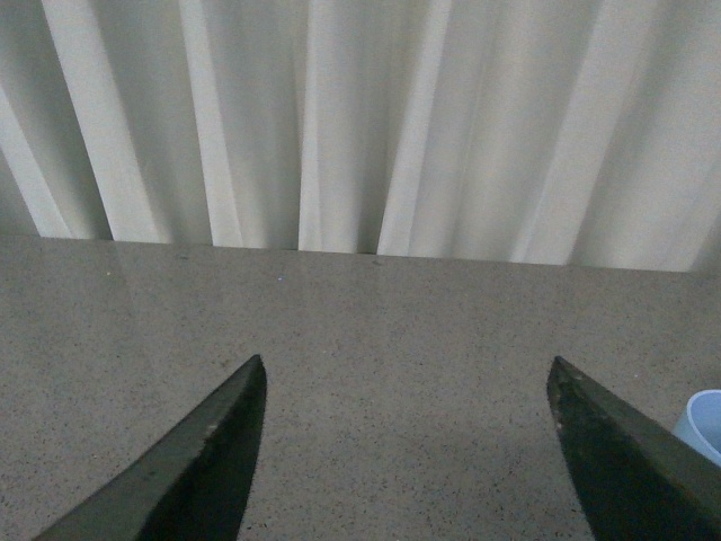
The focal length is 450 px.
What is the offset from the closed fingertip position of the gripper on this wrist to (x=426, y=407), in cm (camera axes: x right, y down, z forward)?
(5.6, 10.5, 33.5)

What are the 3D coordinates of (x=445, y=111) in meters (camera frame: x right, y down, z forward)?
(0.107, -0.208, 0.561)

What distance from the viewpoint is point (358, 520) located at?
1.113ft

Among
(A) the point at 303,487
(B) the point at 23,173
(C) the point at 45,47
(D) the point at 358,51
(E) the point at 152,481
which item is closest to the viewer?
(E) the point at 152,481

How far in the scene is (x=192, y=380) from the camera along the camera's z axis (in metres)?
0.455

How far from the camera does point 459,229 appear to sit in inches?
26.61

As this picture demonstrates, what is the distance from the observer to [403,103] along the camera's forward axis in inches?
22.26

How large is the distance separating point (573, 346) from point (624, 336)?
0.242ft

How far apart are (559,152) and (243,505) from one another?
60.5 centimetres

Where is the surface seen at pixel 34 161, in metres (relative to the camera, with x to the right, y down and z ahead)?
(-0.450, -0.159, 0.615)

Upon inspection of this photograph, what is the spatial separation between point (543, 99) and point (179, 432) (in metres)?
0.599

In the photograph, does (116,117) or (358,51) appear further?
(116,117)

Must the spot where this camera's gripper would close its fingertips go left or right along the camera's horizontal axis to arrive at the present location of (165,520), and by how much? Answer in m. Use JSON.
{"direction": "left", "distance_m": 0.034}

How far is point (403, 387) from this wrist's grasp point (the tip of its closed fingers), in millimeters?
371

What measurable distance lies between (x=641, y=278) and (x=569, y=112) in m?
0.281

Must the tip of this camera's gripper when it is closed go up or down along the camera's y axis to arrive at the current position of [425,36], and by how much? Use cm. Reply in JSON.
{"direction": "up", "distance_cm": 29.1}

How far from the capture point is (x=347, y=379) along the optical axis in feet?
1.527

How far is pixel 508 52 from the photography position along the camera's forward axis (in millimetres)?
527

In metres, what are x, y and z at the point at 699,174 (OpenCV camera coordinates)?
(0.452, -0.137, 0.593)

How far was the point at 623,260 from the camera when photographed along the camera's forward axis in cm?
68.7

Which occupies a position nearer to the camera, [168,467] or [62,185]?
[168,467]

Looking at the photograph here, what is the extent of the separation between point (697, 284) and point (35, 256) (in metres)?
0.976

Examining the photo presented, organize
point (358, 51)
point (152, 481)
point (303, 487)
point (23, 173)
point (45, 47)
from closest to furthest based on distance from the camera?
point (152, 481)
point (303, 487)
point (358, 51)
point (45, 47)
point (23, 173)

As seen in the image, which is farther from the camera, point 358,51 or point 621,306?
point 621,306

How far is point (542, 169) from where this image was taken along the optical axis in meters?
0.608

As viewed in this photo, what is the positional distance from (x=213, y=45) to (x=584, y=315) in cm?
55.8

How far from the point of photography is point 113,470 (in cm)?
36.6
